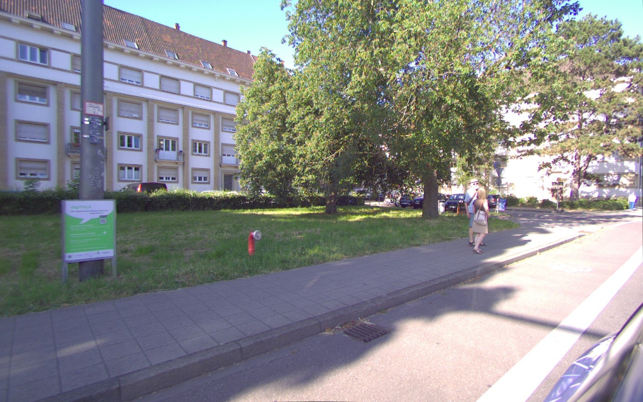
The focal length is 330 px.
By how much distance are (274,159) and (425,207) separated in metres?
7.86

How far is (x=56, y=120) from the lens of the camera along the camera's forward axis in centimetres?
2947

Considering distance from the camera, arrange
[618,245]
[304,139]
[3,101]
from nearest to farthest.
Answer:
[618,245]
[304,139]
[3,101]

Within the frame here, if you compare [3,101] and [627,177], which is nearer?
[3,101]

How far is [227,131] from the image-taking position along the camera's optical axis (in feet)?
134

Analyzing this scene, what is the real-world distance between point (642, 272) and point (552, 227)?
7.78 metres

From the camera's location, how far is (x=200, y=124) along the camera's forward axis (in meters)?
42.7

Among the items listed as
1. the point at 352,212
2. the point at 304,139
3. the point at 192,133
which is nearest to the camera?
the point at 304,139

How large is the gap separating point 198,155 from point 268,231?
31252mm

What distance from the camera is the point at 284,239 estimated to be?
902 cm

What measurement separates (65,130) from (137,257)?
30845 millimetres

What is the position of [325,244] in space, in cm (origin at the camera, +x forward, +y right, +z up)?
(807, 19, -110)

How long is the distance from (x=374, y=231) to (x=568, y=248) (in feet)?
17.7

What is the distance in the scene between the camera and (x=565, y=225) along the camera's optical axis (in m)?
14.9

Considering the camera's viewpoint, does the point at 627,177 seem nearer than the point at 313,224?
No

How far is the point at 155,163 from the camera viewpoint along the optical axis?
116 feet

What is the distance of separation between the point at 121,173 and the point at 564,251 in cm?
3600

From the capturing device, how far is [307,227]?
451 inches

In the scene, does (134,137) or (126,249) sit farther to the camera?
(134,137)

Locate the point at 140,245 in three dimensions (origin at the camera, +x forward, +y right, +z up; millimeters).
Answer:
(7531, -4014, -1053)

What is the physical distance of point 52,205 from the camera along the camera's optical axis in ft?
54.6

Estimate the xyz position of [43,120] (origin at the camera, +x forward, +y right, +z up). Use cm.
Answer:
(2881, -2375, 641)

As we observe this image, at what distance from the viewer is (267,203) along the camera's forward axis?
25.3m
